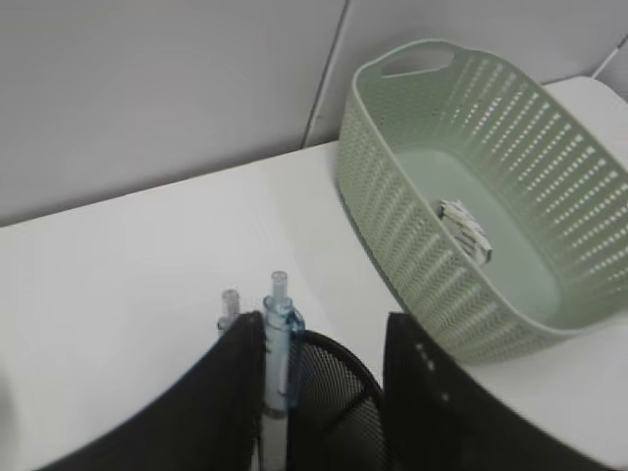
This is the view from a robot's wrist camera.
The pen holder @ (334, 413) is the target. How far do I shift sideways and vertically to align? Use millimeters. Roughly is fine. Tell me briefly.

Translate 5 millimetres right and 66 millimetres down.

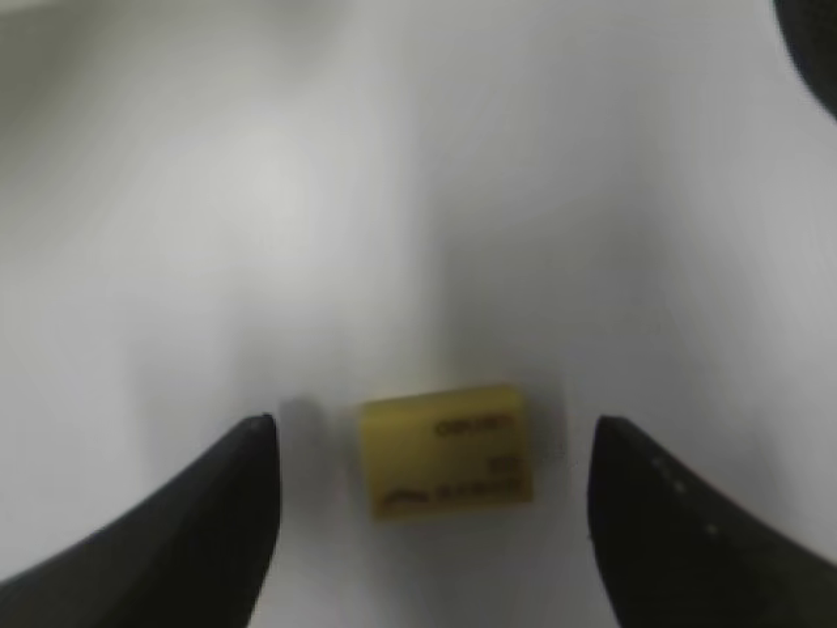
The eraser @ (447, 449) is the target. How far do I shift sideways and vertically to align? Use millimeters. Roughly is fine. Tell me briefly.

Translate 3 millimetres right and 0 millimetres up.

